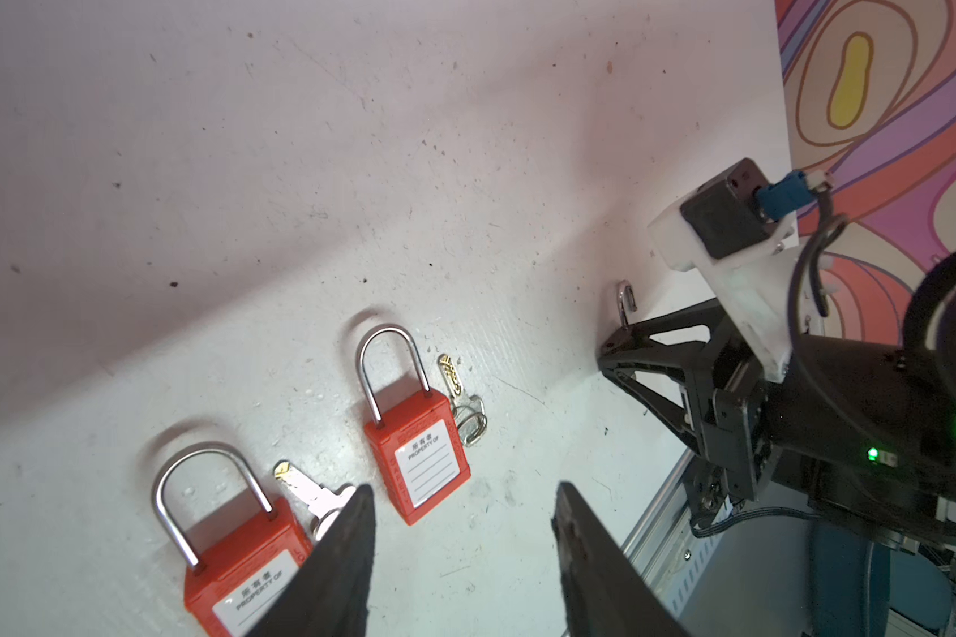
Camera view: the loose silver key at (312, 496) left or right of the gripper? left
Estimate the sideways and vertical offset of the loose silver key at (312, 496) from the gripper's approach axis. left: 6.7cm / down: 6.5cm
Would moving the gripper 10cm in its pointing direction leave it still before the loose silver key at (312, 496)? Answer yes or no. no
